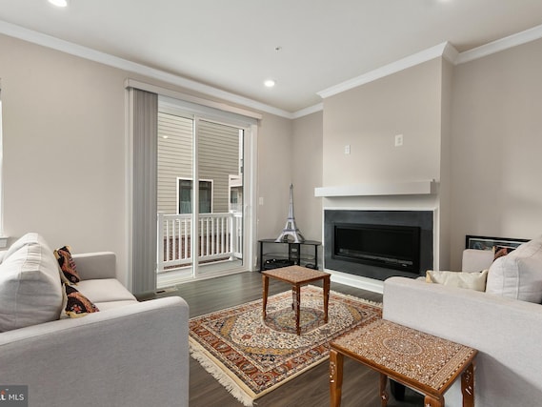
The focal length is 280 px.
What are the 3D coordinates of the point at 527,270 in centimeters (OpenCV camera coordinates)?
(125, 33, 139)

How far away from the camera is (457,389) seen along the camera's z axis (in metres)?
1.45

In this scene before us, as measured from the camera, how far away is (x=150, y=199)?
11.6ft

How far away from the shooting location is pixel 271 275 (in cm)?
264

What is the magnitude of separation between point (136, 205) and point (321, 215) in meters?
2.88

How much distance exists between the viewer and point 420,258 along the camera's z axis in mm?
3303

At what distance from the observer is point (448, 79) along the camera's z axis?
130 inches

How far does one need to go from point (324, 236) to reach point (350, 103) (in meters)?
1.98

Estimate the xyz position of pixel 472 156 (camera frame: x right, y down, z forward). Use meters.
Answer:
(2.30, -0.53, 3.24)

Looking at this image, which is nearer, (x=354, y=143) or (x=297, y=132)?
(x=354, y=143)

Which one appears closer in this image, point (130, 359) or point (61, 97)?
point (130, 359)

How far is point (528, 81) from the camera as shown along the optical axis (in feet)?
9.56

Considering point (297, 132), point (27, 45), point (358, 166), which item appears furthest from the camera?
point (297, 132)

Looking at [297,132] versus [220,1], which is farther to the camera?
[297,132]

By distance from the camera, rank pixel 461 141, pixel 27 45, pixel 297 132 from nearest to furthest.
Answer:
pixel 27 45 → pixel 461 141 → pixel 297 132

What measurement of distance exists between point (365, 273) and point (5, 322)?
358cm

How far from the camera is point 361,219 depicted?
384 centimetres

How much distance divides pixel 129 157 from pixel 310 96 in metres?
2.87

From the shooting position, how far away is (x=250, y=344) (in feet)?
7.38

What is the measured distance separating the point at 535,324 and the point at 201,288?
3371 millimetres

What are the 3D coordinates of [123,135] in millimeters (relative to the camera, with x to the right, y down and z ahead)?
(-1793, -821, 3395)

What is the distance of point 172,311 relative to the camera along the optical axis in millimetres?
1316

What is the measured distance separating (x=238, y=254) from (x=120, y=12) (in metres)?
3.71
